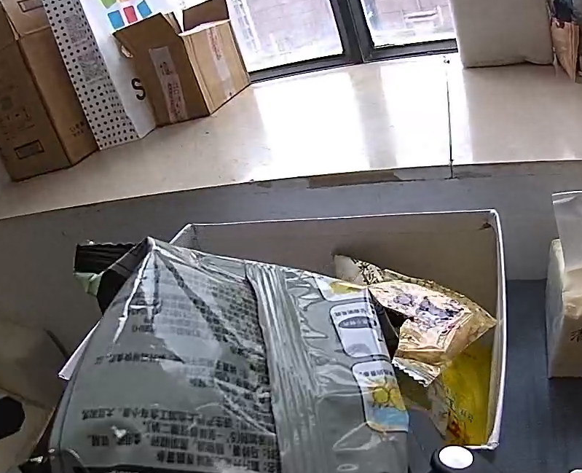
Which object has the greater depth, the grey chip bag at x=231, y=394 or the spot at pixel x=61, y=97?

the spot at pixel x=61, y=97

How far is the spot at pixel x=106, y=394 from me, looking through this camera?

~2.8 in

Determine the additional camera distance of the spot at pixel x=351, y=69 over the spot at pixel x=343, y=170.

~16.0 in

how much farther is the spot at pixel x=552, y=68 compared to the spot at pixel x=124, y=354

~19.9 in

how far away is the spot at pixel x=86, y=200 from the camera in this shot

~22.8 in

